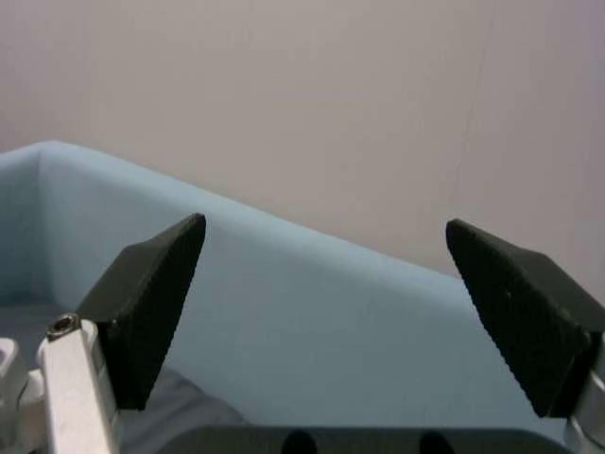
**Distance of point (286, 270) from the lens? [millimetres] Format: JSON**
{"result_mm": 718}

**Is point (120, 228) nearer to the camera than point (406, 288), or the other way round? Format: JSON**
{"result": "point (406, 288)"}

**Compute the depth of point (490, 79) in camera coordinates. [millimetres] Format: JSON**
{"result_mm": 668}

**please estimate depth for point (354, 283)
[millimetres] Format: JSON**
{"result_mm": 673}

**What's the z-distance of point (305, 331) from the camera? [millimetres] Format: JSON**
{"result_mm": 719}

